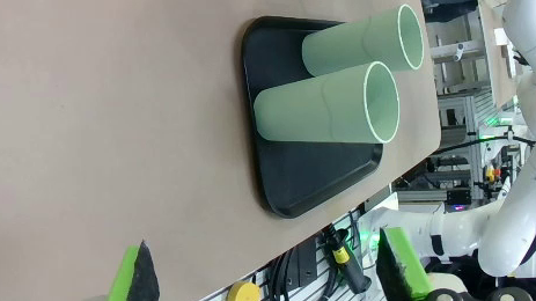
Q: When the tray at (300, 174) is moved to the pale mint-green plastic tumbler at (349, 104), is the motion up or down in the image?
A: Up.
Q: The pale mint-green plastic tumbler wider than 4 cm? Return a boolean.
A: True
